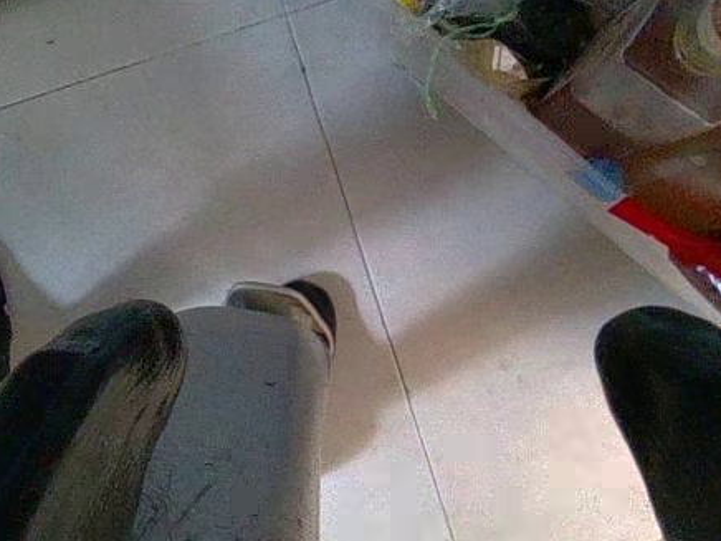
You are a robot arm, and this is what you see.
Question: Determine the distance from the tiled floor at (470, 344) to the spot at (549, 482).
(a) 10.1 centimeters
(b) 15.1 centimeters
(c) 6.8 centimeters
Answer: b

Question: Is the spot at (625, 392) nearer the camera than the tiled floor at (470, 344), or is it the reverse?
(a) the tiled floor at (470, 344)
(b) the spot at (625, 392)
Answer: b

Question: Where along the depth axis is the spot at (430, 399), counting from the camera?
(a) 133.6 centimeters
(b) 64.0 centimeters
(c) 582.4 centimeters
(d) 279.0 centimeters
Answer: b

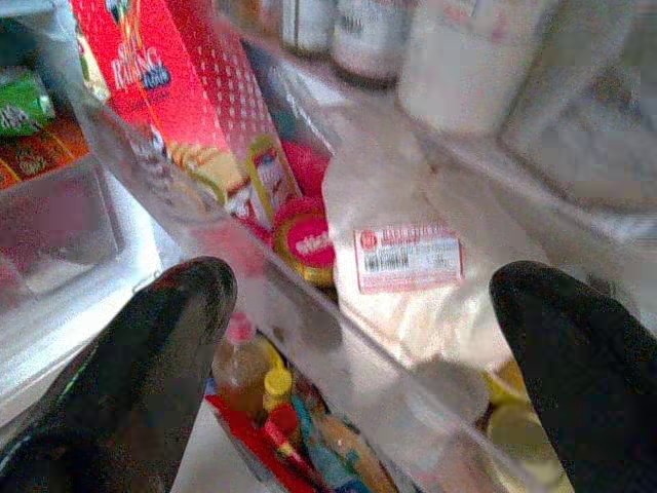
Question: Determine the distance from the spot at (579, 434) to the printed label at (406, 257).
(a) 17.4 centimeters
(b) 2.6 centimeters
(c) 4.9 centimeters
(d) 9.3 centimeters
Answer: a

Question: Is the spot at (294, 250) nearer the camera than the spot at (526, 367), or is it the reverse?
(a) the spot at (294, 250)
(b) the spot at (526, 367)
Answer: b

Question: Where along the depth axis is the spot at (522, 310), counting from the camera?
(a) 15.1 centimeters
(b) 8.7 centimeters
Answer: b

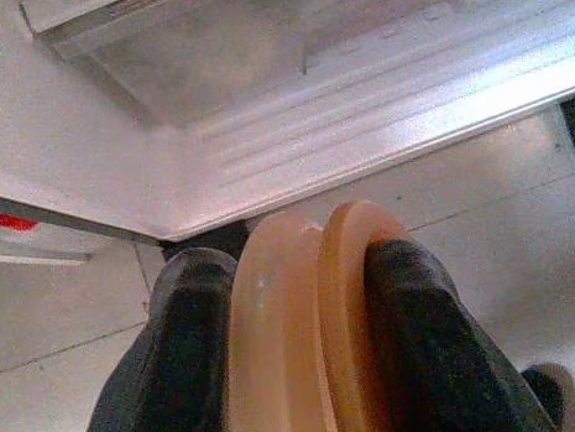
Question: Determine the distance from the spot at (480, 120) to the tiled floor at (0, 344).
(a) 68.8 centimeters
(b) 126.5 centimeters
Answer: a

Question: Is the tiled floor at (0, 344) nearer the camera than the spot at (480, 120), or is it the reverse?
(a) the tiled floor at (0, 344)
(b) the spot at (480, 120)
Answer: b

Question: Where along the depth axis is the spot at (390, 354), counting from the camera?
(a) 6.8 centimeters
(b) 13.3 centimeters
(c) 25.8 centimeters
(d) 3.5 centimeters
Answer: a

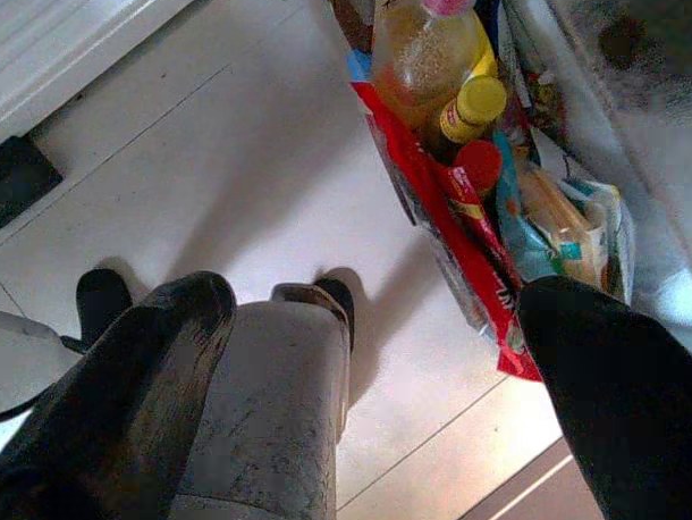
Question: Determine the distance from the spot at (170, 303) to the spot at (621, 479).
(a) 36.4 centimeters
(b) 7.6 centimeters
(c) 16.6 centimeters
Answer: b

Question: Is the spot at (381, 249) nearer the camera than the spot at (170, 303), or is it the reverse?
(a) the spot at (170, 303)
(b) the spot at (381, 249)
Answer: a

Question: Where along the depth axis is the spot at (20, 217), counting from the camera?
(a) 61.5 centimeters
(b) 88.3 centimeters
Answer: a

